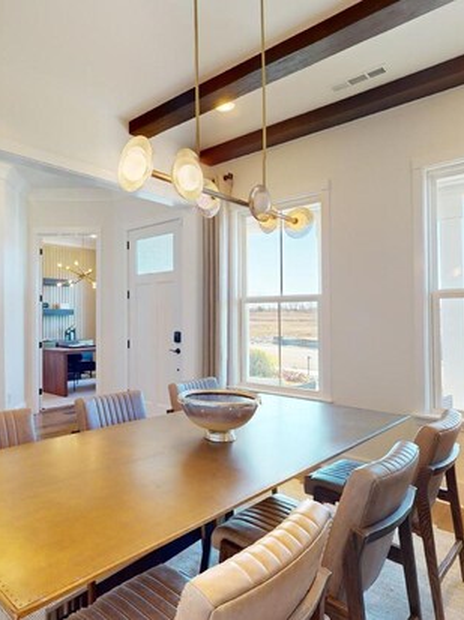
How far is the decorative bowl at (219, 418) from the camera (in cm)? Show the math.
Edge pixels: (178, 400), (260, 400)
True size ≈ 36.5 cm
Apparent size = 260 - 178 = 82 px
Focal length ≈ 420 px
Distance from the camera = focal length · true size / apparent size = 420 · 36.5 / 82 = 187.0 cm
